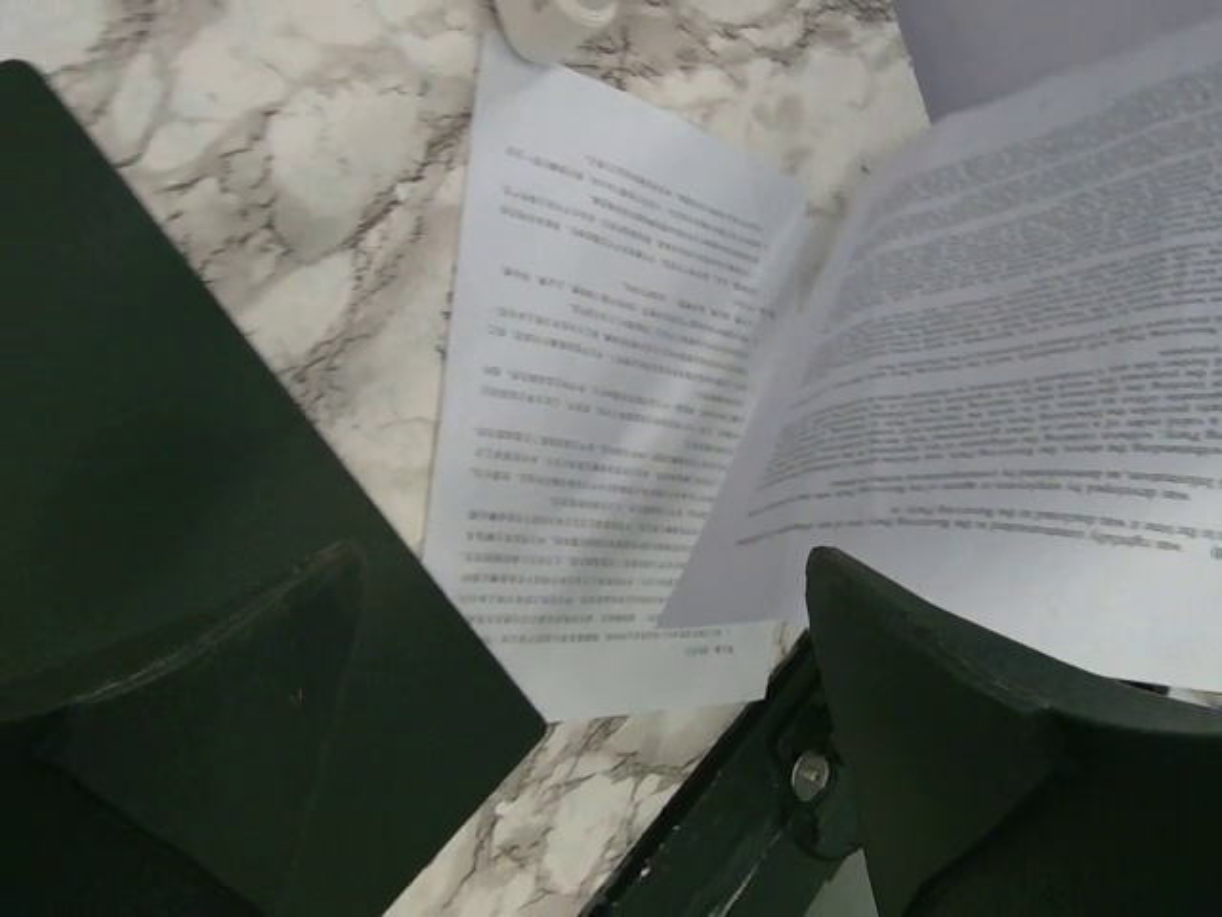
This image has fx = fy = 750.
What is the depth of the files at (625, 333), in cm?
36.2
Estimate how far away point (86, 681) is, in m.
0.081
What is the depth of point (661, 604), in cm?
37.6
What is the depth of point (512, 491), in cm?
32.6
